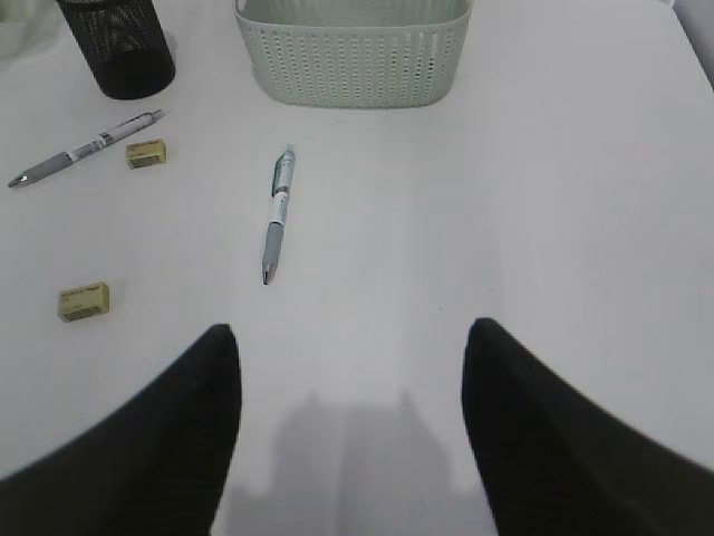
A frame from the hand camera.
[request] If I'm looking through this camera, how far away is the blue-grey pen located at (277, 213) in mm?
[reply] 430 mm.
[request] At what distance from the camera does pixel (626, 21) appear in mm?
[reply] 578 mm.
[request] How much larger is the depth of pixel (408, 114) than that of pixel (613, 287) in mm?
[reply] 122 mm.
[request] Report the depth value at pixel (48, 446). Use mm.
[reply] 336 mm.
[request] What is the depth value of pixel (387, 121) in mm?
[reply] 504 mm.
[request] Estimate how far the blue-grey pen located at (277, 213) lies from pixel (34, 232) in the physical scene. Use mm.
[reply] 195 mm.
